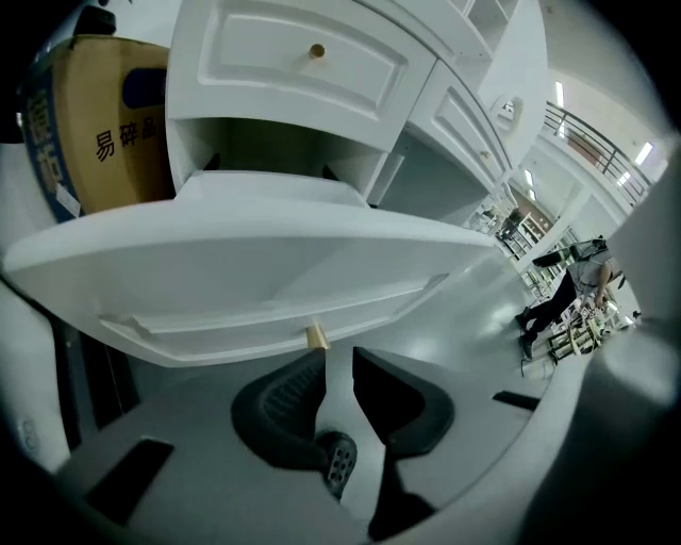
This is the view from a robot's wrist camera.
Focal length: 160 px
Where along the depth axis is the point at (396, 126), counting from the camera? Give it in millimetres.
About 229 millimetres.
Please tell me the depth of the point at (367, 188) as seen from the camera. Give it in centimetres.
The point at (367, 188) sits about 33.2 centimetres away.
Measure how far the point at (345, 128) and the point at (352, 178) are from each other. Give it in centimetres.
11.5 centimetres or so.
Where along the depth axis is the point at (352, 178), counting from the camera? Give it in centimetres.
Roughly 32.4 centimetres from the viewpoint.
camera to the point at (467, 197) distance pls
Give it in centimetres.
58.6 centimetres or so.
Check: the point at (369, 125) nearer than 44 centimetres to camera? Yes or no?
yes
